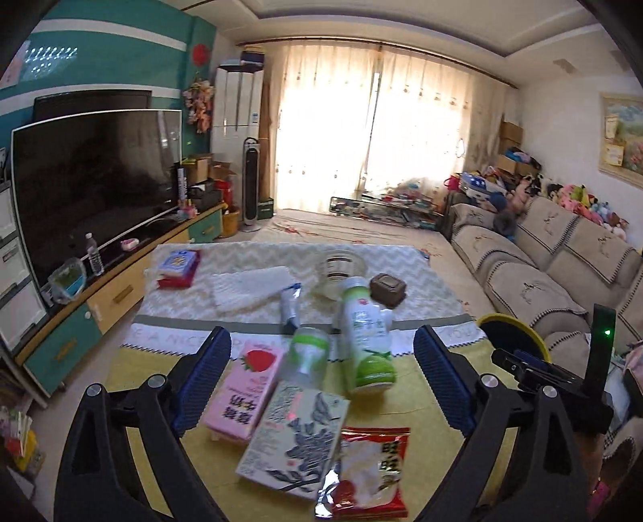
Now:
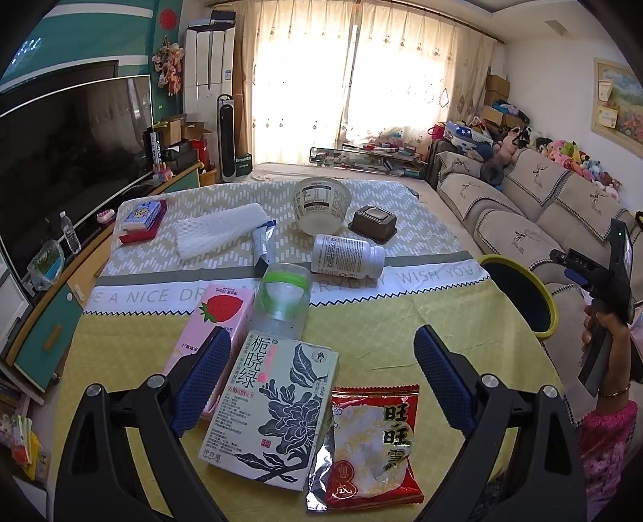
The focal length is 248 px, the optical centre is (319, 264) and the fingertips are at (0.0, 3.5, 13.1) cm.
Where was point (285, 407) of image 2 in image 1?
[306, 438]
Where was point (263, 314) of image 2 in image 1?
[291, 368]
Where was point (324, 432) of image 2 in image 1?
[335, 458]
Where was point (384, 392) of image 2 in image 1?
[383, 431]
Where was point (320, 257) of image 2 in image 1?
[339, 321]
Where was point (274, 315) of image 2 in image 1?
[300, 370]
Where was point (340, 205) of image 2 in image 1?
[358, 275]
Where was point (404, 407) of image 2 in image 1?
[397, 443]
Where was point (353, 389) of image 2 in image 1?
[359, 428]
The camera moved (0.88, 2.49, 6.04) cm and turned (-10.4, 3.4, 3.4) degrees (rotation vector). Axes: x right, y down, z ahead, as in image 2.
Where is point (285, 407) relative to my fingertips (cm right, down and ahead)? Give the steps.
Same point in image 1: (306, 438)
Lens distortion: too large to triangulate
Depth: about 14.7 cm
Right of the camera: about -2.3 cm
Down from the camera: about 9.7 cm
Offset = (right, down, depth) - fingertips = (-2.3, 9.7, 14.7) - (0.0, 3.5, 13.1) = (-2.3, 6.2, 1.6) cm
Would closing now pinch that exact spot? no
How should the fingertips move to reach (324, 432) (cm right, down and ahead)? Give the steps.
Same point in image 1: (335, 458)
Lens distortion: too large to triangulate
Depth: about 15.4 cm
Right of the camera: about 0.4 cm
Down from the camera: about 12.5 cm
Offset = (right, down, depth) - fingertips = (0.4, 12.5, 15.4) - (0.0, 3.5, 13.1) = (0.4, 9.0, 2.3) cm
Would closing now pinch that exact spot? no
